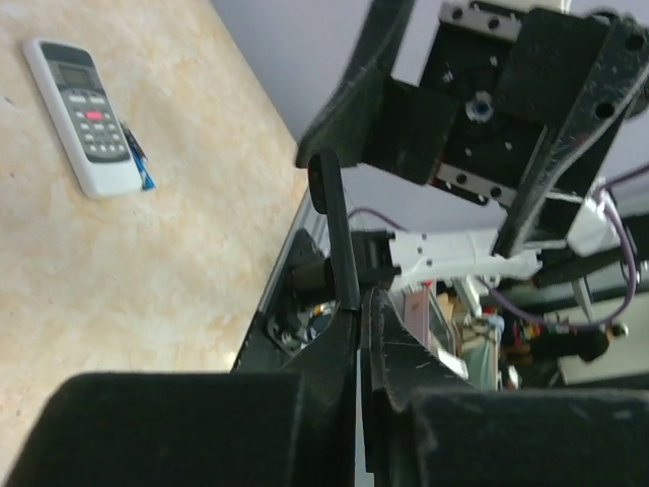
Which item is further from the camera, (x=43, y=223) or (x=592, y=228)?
(x=592, y=228)

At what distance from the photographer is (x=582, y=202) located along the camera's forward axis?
19.8 centimetres

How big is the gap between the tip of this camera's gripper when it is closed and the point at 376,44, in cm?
13.4

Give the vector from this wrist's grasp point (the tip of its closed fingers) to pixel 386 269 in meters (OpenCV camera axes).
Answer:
(0.060, 0.011, 0.369)

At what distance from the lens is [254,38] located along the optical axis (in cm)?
70.1

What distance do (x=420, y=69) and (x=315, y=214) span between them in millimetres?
288

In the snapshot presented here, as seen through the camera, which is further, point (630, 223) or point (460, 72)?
point (630, 223)

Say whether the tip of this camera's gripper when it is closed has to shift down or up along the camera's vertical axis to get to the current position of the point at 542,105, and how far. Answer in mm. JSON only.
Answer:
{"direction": "up", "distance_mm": 86}

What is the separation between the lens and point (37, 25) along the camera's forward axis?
0.39 meters

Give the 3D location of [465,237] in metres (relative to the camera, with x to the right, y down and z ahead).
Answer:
(0.180, -0.007, 0.541)

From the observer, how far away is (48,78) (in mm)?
367

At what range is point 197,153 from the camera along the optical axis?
52.3 cm

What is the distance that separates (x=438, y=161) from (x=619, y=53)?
9.6 centimetres

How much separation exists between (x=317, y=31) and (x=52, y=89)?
1.409 ft

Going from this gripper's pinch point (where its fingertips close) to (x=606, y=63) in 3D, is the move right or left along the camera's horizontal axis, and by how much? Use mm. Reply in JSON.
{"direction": "right", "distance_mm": 107}

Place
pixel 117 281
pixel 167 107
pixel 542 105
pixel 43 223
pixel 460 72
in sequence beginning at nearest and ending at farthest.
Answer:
pixel 542 105
pixel 460 72
pixel 43 223
pixel 117 281
pixel 167 107

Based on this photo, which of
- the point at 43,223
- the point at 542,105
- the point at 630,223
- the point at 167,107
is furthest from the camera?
the point at 630,223

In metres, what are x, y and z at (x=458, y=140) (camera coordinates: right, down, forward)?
(0.075, -0.057, 0.236)

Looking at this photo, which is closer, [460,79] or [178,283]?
[460,79]

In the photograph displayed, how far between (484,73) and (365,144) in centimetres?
7.3

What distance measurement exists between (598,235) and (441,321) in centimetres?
66.0

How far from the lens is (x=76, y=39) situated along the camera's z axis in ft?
1.38

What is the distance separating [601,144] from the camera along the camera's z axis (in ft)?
0.62

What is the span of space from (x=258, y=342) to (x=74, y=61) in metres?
0.33

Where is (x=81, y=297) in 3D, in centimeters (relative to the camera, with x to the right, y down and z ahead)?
(-18.7, 4.2, 35.8)

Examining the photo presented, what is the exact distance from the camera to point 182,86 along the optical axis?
532 millimetres

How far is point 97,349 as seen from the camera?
0.36 meters
